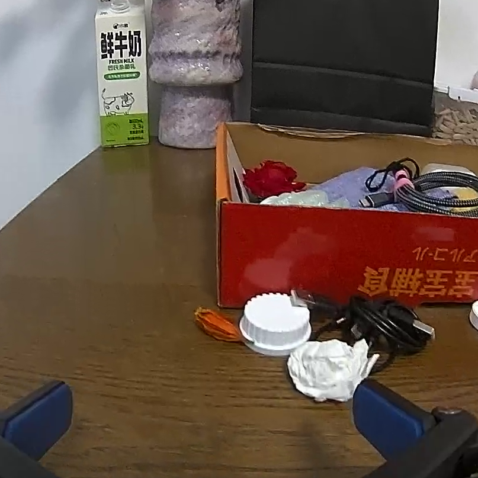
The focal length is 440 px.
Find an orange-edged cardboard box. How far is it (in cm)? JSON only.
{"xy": [336, 254], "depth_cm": 24.9}
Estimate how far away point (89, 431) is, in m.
0.19
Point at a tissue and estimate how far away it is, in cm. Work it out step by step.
Position in the image: (323, 369)
Endpoints: (332, 339), (332, 400)
Size in the image = 400 - 339 = 61 px
Real size ~ 3.0 cm
Distance from the camera = focal length * real size / size in the image = 440 * 3.0 / 61 = 21.6 cm
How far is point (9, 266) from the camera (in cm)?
32.3
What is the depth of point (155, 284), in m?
0.30
